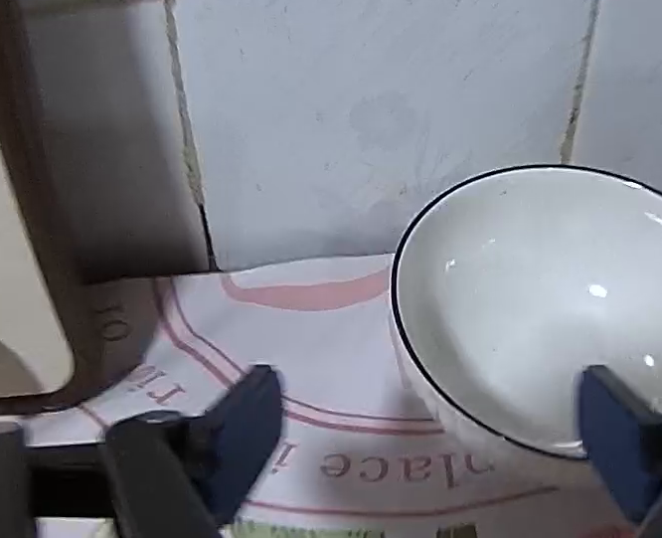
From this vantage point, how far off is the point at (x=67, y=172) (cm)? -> 26.7
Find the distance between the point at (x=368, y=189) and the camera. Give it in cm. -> 29.5
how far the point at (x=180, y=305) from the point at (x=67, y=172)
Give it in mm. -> 68
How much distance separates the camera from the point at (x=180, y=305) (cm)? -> 28.9
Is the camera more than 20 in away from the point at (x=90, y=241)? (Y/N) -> N
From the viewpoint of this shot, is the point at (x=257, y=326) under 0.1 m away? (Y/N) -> N
